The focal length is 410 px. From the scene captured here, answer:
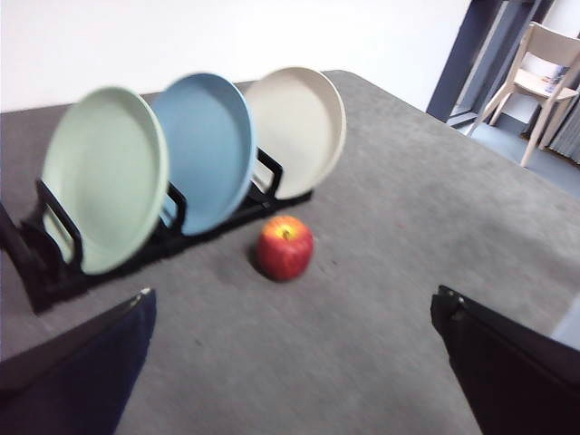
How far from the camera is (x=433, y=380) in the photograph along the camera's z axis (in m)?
0.456

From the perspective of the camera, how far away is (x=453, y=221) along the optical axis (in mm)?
710

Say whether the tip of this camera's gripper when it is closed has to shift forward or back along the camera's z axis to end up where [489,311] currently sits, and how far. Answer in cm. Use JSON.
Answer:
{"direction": "back", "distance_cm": 2.0}

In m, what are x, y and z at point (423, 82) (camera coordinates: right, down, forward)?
(0.495, -0.527, 1.610)

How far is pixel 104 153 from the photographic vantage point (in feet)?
1.561

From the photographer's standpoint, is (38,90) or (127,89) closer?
(127,89)

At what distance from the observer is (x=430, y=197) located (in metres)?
0.755

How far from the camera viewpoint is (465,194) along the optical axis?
0.792 m

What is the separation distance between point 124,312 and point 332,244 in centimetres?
49.3

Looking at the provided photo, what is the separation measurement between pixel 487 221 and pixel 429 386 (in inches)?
15.25

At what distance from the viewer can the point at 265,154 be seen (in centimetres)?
59.3

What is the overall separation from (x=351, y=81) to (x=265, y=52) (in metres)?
0.276

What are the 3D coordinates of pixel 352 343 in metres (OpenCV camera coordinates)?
(0.063, 0.142, 0.465)

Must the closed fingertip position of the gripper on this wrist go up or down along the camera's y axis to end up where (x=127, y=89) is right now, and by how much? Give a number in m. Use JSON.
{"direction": "up", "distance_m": 0.164}

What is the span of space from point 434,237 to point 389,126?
38.3 centimetres

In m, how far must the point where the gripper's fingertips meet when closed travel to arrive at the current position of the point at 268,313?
0.352

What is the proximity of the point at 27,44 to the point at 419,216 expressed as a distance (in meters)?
0.684

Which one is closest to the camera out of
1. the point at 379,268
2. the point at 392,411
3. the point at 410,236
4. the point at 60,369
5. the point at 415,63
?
the point at 60,369

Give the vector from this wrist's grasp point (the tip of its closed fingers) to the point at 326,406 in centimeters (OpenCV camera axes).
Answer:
(2.9, 15.7, 26.9)

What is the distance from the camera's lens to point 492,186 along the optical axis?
2.762 ft

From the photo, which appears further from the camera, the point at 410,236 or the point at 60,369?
the point at 410,236

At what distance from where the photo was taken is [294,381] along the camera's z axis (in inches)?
16.32

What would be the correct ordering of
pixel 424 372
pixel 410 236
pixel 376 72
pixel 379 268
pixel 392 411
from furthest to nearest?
pixel 376 72, pixel 410 236, pixel 379 268, pixel 424 372, pixel 392 411

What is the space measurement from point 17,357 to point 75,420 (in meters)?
0.019

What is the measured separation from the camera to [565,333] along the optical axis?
0.562 meters

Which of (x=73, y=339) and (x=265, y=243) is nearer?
(x=73, y=339)

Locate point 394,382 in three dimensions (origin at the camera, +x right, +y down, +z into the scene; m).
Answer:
(0.105, 0.176, 0.441)
